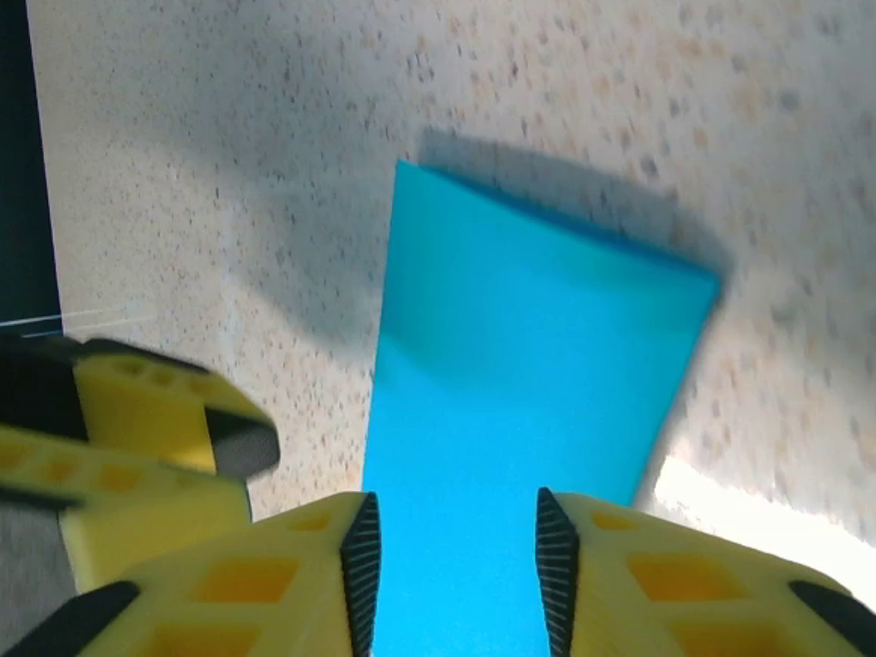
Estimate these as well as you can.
**Question:** Please report the distance between the fingertips and the blue paper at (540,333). Give it in inches.
**Answer:** approx 3in

